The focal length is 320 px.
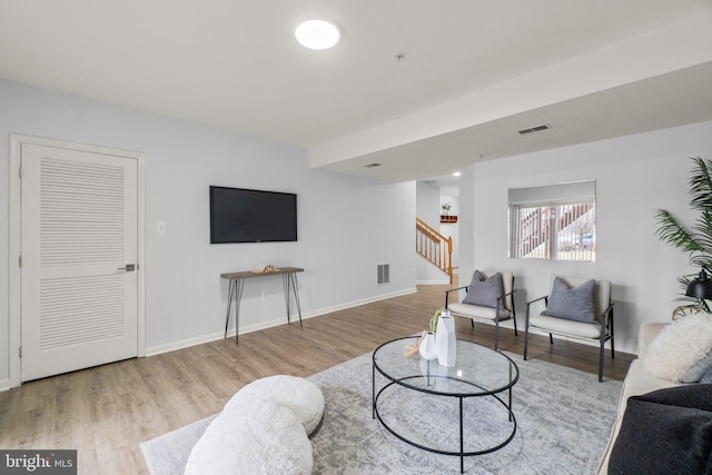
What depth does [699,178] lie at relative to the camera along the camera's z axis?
2922 millimetres

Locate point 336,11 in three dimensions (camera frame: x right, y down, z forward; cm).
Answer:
(-12, -135, 191)

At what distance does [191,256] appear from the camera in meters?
3.70

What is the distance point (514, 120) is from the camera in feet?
9.30

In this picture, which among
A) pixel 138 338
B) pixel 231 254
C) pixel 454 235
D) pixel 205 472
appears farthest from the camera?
pixel 454 235

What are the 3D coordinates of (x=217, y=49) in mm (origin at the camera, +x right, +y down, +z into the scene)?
(-992, -1346, 2277)

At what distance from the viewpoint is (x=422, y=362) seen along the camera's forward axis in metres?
2.21

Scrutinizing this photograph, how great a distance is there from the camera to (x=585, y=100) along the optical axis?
2439mm

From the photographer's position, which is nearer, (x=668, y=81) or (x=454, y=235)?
(x=668, y=81)

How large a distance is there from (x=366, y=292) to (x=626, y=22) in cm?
476

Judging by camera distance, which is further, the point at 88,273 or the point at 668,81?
the point at 88,273

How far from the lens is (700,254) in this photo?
3.02m

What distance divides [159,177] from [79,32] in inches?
61.6

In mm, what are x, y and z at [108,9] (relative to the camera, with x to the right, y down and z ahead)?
(-1459, -1344, 1875)

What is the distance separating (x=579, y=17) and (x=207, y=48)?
2.44m

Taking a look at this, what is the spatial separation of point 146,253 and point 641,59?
451 centimetres

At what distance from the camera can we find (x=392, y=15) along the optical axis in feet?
6.35

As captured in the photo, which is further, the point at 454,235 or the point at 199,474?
the point at 454,235

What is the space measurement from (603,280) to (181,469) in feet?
13.6

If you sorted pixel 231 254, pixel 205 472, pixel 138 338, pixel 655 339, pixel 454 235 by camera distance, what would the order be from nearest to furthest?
pixel 205 472 → pixel 655 339 → pixel 138 338 → pixel 231 254 → pixel 454 235

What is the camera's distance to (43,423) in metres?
2.17

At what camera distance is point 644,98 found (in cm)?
241

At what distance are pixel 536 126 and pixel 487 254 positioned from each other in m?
2.00
